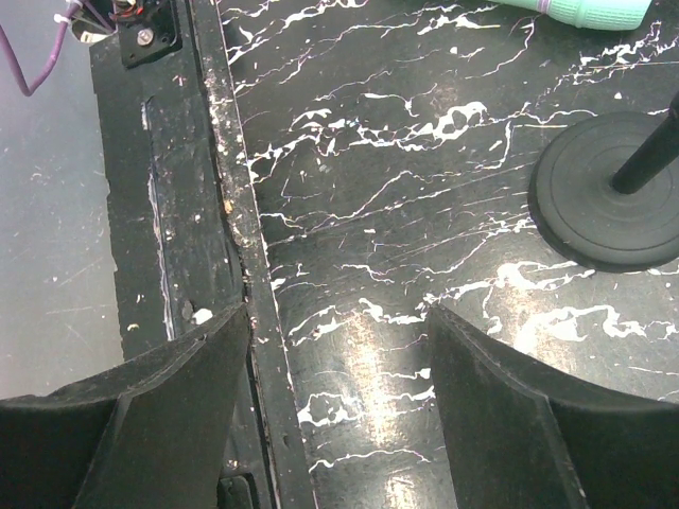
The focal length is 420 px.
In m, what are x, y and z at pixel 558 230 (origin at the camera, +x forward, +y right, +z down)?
(0.275, 0.145, -0.019)

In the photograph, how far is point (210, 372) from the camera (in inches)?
4.15

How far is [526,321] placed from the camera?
11.17 inches

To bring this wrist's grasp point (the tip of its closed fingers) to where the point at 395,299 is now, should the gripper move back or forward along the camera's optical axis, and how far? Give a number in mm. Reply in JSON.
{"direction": "forward", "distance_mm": 163}

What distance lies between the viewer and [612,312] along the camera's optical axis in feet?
0.89

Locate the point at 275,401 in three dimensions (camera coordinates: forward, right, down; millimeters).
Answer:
(330, -51, 113)

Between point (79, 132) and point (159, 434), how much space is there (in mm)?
473

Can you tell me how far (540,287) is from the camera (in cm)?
28.5

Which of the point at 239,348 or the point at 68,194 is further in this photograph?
the point at 68,194

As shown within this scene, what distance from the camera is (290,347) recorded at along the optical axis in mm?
329

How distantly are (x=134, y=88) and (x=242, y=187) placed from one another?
17.8cm

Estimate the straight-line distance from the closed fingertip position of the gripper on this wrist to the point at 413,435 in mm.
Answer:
183

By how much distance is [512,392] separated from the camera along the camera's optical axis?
0.08 metres

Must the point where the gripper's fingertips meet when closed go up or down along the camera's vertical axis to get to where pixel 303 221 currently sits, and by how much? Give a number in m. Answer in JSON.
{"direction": "up", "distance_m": 0.051}

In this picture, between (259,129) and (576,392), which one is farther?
(259,129)

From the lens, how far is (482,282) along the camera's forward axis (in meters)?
0.30

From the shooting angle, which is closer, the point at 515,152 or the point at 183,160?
the point at 515,152

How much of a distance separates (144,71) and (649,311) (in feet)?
1.62

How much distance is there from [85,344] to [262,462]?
205 mm

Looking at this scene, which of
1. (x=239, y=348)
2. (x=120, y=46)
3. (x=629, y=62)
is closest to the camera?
(x=239, y=348)

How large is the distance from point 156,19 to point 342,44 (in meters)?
0.22

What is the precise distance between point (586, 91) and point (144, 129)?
15.49 inches

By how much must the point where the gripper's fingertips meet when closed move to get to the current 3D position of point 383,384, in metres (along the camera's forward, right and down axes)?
(0.154, 0.033, 0.072)

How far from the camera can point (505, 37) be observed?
1.071 feet

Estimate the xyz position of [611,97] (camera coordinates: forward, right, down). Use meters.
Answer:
(0.296, 0.195, -0.116)

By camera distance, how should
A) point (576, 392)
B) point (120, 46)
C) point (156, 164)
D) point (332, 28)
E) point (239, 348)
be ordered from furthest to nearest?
point (120, 46) > point (156, 164) > point (332, 28) > point (239, 348) > point (576, 392)

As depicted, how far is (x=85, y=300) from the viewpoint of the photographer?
396 millimetres
